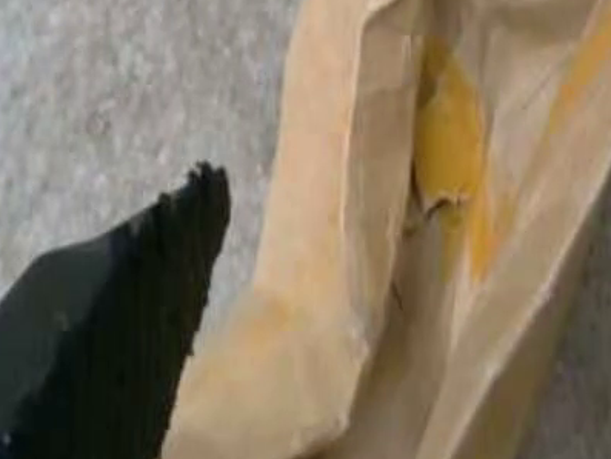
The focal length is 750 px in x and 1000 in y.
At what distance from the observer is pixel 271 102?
0.237 meters

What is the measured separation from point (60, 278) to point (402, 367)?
9.3 cm

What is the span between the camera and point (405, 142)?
16.4cm

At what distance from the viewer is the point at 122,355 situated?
10.1 cm

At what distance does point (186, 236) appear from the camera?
0.119 metres

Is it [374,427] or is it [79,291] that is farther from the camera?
[374,427]

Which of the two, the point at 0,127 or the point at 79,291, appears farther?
the point at 0,127

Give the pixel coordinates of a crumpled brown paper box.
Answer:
(476, 150)

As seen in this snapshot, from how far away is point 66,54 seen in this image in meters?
0.294

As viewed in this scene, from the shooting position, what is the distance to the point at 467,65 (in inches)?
7.13

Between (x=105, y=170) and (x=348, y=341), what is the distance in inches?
5.11

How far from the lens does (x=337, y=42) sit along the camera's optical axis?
199mm

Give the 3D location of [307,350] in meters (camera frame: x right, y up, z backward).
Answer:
(0.001, -0.021, -0.179)

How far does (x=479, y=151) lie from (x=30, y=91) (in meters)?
0.188

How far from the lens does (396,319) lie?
0.177m

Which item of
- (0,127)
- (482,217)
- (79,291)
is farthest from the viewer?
(0,127)

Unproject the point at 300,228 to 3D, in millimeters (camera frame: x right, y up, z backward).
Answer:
(0, 0, -205)

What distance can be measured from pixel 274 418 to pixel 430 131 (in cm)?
6.1
